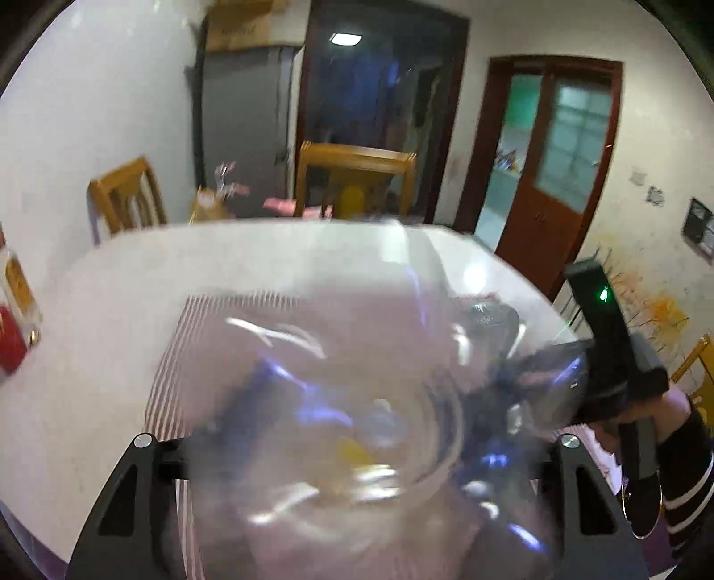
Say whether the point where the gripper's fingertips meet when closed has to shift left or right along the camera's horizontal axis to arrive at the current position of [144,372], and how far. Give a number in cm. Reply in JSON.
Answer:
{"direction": "left", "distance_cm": 29.3}

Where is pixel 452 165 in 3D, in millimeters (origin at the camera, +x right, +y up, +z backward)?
(1014, 1414, -2493)

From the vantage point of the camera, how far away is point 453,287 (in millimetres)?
546

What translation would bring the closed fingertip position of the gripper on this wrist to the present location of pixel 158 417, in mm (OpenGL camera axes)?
(-238, -106, -117)

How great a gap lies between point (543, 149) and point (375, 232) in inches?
81.75

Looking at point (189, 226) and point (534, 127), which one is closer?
point (189, 226)

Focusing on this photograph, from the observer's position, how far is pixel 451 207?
110.73 inches

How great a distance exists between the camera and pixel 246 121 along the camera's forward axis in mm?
1356

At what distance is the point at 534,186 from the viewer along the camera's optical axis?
1.793 meters

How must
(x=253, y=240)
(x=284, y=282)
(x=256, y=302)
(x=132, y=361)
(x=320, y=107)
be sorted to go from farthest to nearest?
(x=320, y=107) > (x=253, y=240) > (x=284, y=282) > (x=256, y=302) > (x=132, y=361)

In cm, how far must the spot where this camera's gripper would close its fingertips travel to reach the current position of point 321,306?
32.0

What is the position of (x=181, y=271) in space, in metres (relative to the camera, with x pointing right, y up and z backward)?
(-0.357, 0.063, -0.483)

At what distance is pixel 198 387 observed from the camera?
0.293 metres

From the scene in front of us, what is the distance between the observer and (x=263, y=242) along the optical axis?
1.983 ft

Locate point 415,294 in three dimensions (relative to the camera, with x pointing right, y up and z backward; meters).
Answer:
(0.110, 0.012, -0.500)

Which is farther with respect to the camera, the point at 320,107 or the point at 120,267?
the point at 320,107

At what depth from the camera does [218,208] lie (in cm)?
89.3

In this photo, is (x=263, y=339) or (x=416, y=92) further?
(x=416, y=92)

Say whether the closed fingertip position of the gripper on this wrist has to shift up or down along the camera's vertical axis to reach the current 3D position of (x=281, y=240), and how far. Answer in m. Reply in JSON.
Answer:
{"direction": "up", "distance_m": 0.177}

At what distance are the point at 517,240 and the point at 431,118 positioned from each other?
1.528 metres

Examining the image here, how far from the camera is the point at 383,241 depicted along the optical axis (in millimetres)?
674

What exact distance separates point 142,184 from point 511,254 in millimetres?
2563

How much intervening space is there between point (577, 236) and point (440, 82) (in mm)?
1984

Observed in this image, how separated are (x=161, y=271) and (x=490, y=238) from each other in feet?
10.843

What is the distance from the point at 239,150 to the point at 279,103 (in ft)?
1.296

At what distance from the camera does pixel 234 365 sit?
326 millimetres

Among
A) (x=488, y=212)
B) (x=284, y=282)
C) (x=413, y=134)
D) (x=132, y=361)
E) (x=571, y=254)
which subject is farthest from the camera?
(x=488, y=212)
